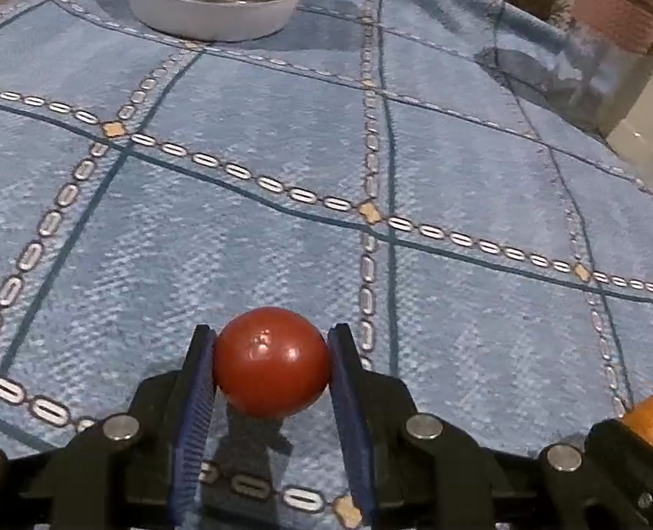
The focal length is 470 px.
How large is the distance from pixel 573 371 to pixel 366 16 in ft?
1.16

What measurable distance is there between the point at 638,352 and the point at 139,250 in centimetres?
24.5

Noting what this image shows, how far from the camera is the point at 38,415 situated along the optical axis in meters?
0.12

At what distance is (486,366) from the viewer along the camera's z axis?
0.18 m

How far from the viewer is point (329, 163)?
230 millimetres

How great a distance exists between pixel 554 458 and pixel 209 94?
240 millimetres

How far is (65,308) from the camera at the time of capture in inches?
5.50

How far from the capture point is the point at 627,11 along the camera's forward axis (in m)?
0.29

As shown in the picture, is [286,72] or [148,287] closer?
[148,287]

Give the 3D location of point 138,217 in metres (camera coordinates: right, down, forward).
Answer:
(-0.074, -0.018, 0.174)

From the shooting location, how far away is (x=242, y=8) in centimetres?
29.3

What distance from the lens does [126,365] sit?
13.7cm

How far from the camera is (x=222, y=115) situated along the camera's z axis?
0.760 feet

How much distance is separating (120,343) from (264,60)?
228 mm

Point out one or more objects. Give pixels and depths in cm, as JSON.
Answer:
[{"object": "red fruit", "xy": [270, 362], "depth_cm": 10.9}]

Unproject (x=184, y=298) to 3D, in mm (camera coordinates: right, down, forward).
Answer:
(-50, 12, 159)

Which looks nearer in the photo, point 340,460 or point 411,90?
point 340,460

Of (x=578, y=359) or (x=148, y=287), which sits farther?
(x=578, y=359)
